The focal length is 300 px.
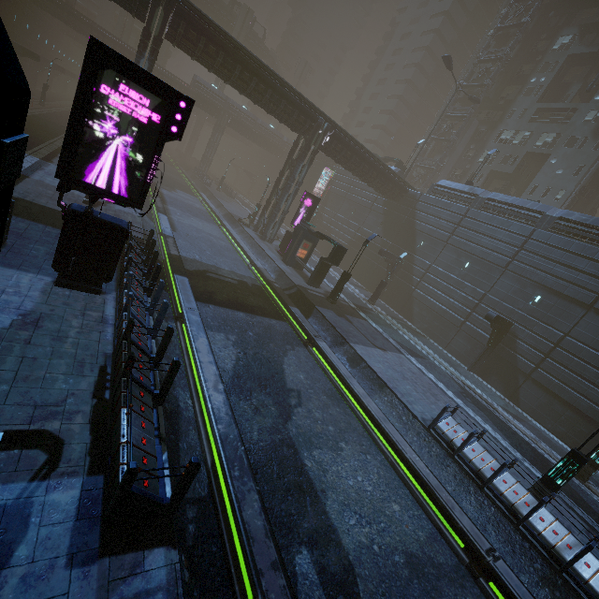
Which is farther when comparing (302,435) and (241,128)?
(241,128)

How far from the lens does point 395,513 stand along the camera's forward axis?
8688 mm

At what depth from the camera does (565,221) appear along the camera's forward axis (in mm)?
22438

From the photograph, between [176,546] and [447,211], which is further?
[447,211]

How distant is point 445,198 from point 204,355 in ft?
98.9

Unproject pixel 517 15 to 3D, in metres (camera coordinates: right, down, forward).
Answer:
(29.95, -39.09, 41.22)

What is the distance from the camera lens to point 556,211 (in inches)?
923

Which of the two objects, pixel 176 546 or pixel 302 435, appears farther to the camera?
pixel 302 435

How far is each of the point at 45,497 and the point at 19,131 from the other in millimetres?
5061

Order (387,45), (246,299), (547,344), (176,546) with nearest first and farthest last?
(176,546) < (246,299) < (547,344) < (387,45)

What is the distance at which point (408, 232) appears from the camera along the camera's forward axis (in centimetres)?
3278

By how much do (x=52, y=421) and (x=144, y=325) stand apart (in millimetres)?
3158

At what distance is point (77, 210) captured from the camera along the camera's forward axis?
25.6 feet

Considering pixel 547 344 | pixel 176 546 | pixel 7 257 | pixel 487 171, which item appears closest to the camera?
pixel 176 546

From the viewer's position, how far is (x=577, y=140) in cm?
3462

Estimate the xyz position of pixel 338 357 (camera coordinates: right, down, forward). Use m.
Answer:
(1.89, 2.84, 14.55)

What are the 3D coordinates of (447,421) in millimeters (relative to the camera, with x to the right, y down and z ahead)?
(5913, 4868, 11938)

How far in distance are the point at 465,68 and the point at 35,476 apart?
67307 mm

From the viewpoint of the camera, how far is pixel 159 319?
8.12 metres

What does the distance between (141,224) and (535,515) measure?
2053 cm

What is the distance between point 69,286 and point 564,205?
4611 cm

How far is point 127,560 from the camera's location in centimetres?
410

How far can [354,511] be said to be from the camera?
8.03 metres
